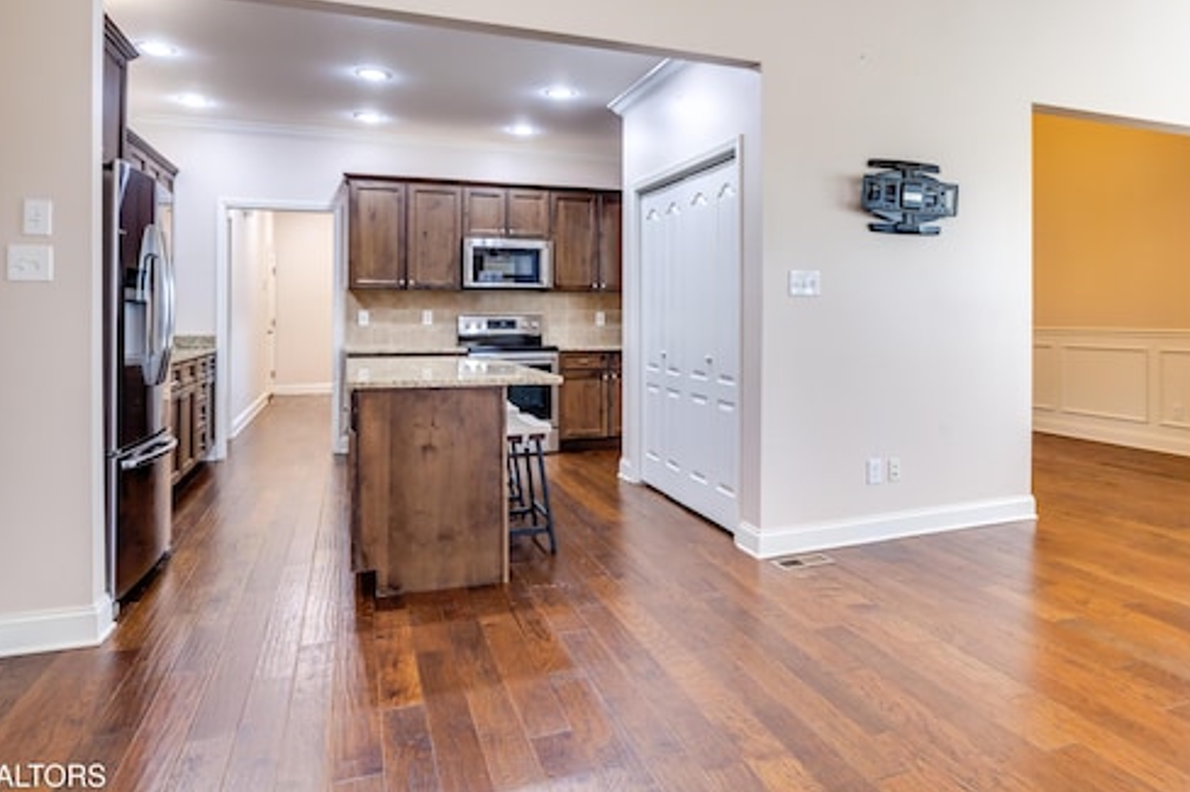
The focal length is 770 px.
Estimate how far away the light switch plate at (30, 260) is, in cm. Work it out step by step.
Opposite edges: (6, 262), (54, 262)
Real size: about 15.8 cm
Apparent size = 54 - 6 = 48 px
Distance from the camera = focal length * real size / apparent size = 770 * 15.8 / 48 = 253.5 cm
